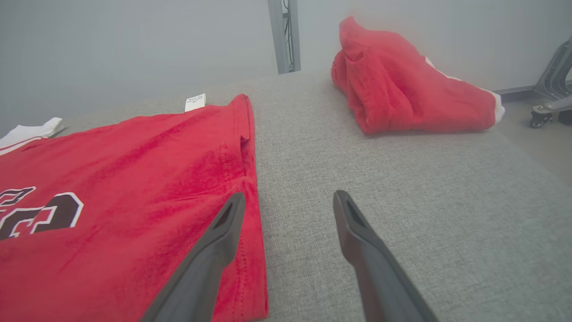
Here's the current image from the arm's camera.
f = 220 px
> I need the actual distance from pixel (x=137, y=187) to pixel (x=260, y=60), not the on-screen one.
approximately 54.5cm
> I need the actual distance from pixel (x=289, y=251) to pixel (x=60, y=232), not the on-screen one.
approximately 16.7cm
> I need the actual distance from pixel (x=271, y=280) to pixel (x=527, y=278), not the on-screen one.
approximately 14.7cm
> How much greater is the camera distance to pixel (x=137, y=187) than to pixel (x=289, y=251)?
approximately 4.1cm
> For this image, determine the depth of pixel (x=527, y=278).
approximately 11.7cm
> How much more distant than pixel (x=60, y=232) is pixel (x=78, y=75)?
approximately 39.5cm
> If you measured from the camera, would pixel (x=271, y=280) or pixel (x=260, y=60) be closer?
pixel (x=271, y=280)
